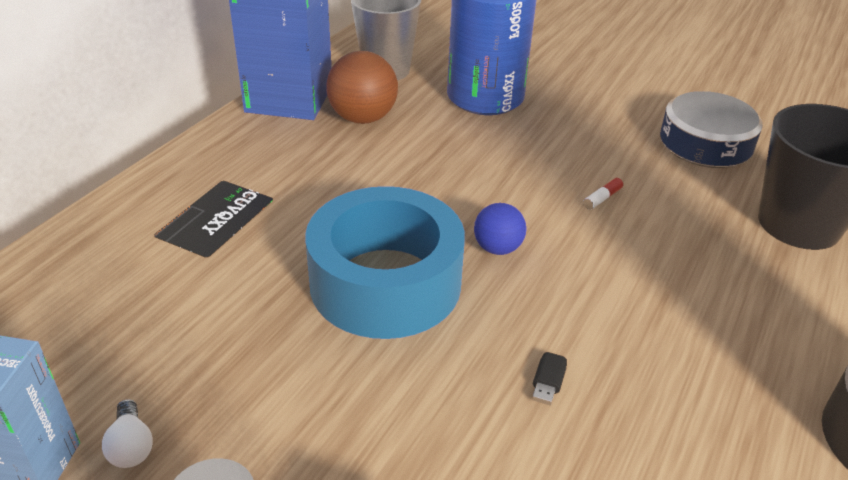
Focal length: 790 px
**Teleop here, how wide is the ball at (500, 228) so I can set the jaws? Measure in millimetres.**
I'd estimate 38 millimetres.

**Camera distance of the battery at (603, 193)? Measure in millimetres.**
Roughly 656 millimetres from the viewpoint.

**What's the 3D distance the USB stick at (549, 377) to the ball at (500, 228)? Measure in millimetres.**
Best guess: 126 millimetres.

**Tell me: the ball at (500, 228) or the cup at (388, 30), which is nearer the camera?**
The nearer one is the ball.

